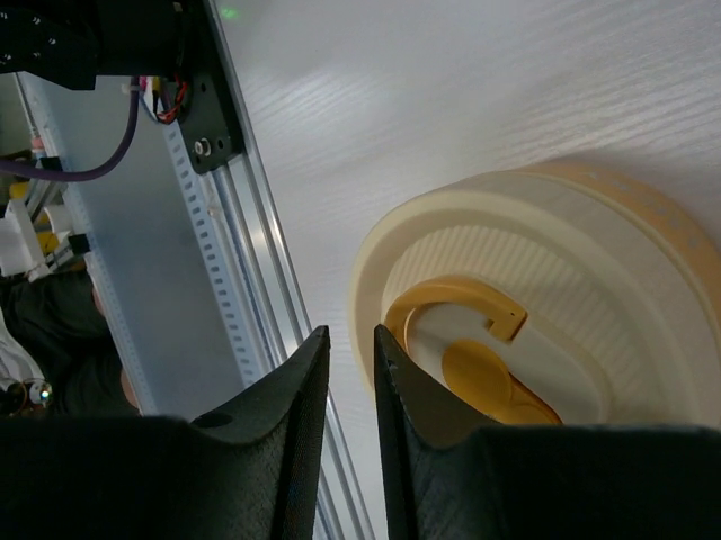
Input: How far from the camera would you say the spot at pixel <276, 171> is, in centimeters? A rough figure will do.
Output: Approx. 29 centimeters.
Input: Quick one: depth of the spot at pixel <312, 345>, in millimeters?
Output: Approx. 121 millimeters.
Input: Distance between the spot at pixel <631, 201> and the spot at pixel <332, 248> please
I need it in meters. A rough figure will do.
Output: Approx. 0.18 meters.
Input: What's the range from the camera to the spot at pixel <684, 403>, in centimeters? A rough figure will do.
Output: Approx. 10 centimeters.
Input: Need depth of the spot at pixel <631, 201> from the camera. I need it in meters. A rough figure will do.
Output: Approx. 0.12 meters.
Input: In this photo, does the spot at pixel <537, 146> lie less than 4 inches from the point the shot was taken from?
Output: Nope.
